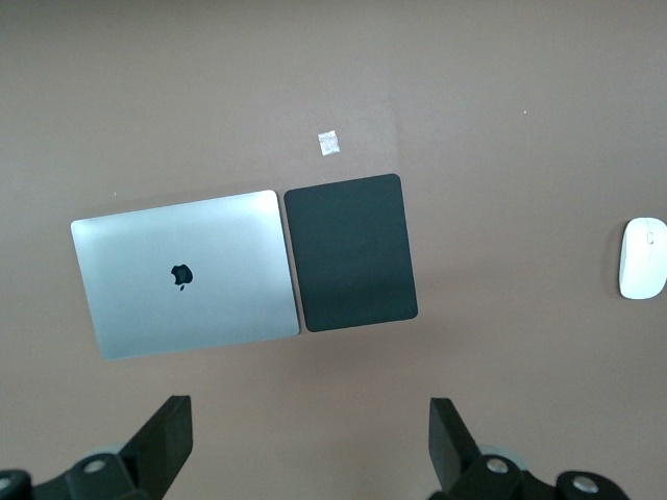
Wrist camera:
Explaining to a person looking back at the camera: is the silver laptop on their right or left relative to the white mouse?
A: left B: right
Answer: B
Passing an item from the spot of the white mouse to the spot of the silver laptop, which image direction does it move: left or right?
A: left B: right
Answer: A
